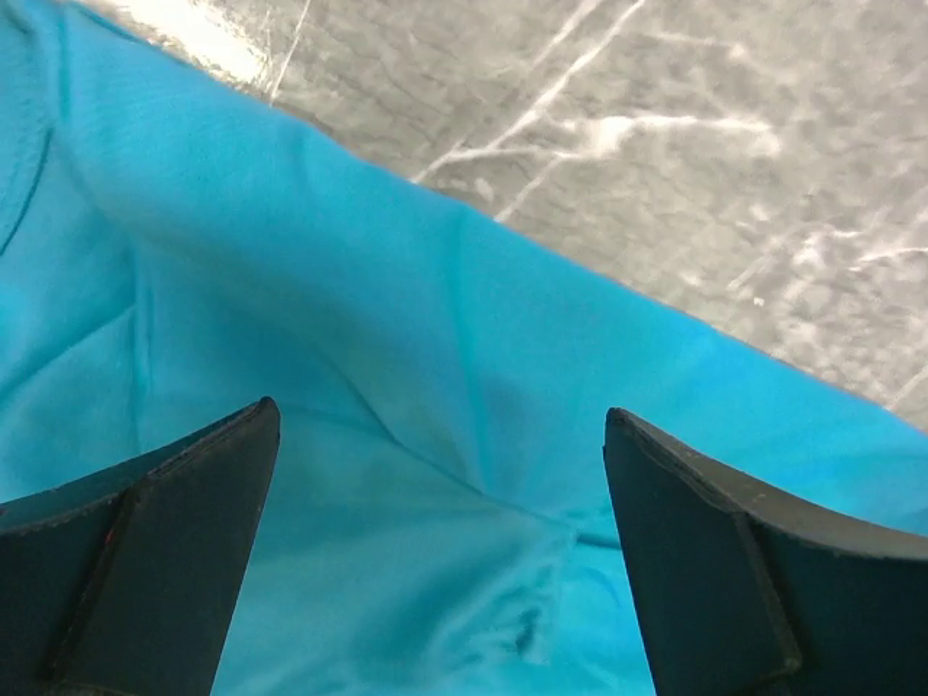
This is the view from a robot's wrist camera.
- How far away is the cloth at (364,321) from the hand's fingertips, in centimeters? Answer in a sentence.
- The fingertips are 5.0 centimeters from the cloth at (364,321).
